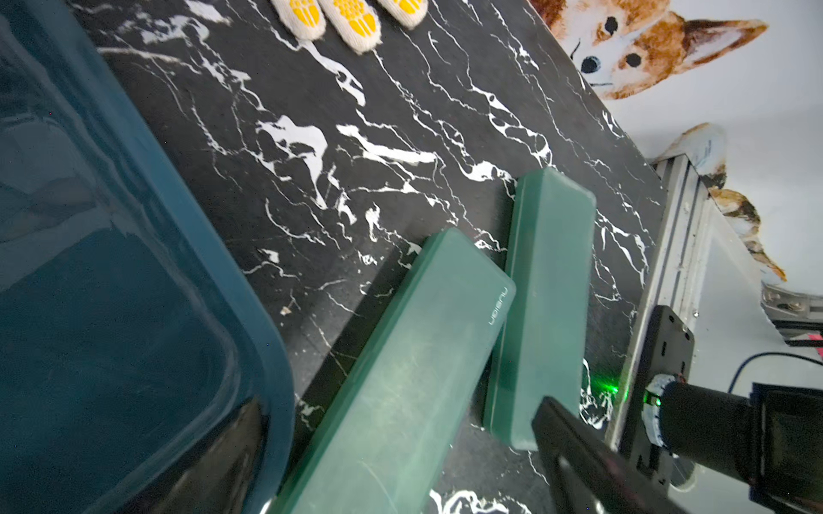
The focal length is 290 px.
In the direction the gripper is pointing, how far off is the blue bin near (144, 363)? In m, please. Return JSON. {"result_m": 0.03}
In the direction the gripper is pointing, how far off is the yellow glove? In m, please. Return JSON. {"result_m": 0.17}
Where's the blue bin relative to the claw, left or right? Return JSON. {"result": "left"}
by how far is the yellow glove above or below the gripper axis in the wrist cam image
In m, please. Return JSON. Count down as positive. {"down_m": -0.13}
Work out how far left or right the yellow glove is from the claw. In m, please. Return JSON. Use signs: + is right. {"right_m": -0.03}
